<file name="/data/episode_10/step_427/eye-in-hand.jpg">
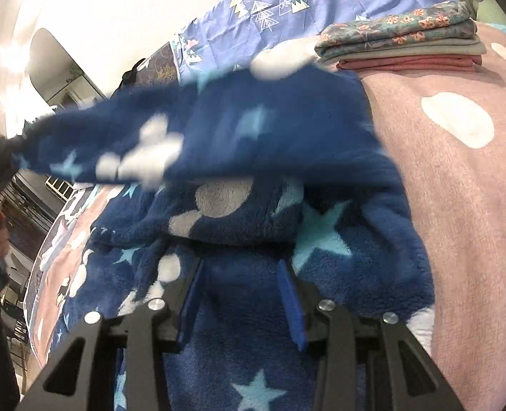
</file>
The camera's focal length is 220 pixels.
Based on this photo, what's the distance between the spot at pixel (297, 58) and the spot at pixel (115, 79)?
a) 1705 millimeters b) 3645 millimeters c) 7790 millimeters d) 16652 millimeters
a)
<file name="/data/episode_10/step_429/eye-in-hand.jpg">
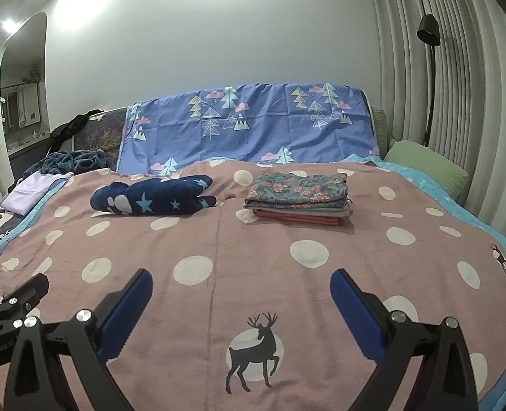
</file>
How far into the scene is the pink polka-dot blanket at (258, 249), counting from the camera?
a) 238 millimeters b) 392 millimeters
b)
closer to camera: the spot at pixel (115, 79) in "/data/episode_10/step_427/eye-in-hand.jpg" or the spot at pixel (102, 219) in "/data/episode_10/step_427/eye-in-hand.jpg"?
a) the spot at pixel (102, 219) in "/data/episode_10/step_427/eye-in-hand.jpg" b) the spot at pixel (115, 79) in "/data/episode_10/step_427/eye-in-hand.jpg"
a)
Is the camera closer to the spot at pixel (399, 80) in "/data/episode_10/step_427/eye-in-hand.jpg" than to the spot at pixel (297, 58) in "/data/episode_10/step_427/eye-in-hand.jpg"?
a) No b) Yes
b)
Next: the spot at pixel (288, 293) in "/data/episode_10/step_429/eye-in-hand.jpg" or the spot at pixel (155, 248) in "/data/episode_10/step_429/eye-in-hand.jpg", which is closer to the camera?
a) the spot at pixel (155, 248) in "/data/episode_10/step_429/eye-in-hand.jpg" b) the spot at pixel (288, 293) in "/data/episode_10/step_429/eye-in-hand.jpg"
b)
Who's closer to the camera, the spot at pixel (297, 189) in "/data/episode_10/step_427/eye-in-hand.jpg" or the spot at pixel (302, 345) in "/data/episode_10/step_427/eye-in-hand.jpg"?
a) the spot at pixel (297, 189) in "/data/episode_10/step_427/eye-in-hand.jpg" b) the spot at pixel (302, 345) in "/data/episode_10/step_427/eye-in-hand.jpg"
b)
